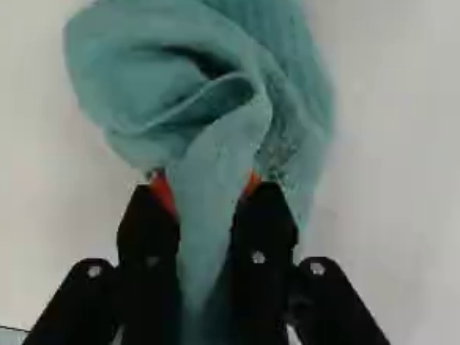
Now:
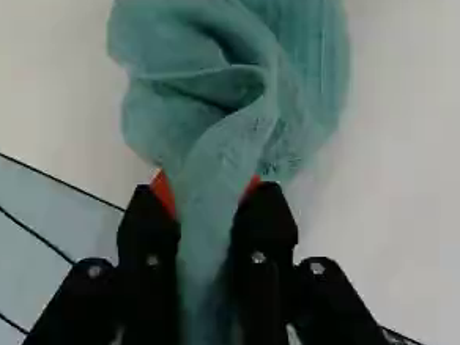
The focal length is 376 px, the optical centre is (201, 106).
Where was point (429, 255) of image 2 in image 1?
hidden
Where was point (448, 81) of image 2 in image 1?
hidden
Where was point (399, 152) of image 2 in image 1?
hidden
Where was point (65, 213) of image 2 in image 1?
hidden
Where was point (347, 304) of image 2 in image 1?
on the gripper
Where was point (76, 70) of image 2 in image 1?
out of view
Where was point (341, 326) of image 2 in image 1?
on the gripper
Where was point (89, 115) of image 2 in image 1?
out of view
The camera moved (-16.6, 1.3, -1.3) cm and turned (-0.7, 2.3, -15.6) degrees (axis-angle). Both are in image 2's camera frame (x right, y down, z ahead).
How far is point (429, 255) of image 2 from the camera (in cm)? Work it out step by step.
Match in image 1: hidden, so can't triangulate
Depth ≈ 24.4 cm
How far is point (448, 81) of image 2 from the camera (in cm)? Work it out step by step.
Match in image 1: hidden, so can't triangulate
Depth ≈ 22.7 cm
